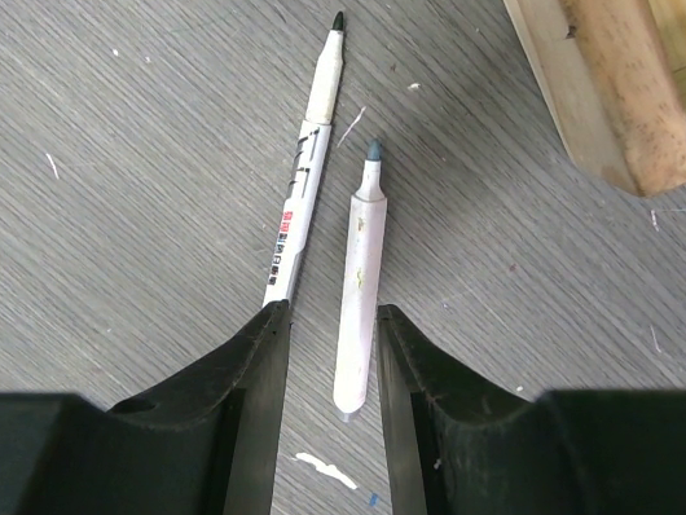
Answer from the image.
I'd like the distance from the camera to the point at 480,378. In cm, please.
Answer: About 9.0 centimetres.
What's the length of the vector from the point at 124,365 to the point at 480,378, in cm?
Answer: My estimate is 17.7 centimetres.
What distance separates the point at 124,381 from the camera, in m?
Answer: Approximately 0.222 metres.
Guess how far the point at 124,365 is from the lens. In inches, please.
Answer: 8.6 inches or so.
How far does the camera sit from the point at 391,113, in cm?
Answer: It's about 17.2 centimetres away.
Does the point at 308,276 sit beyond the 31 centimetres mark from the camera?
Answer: No.
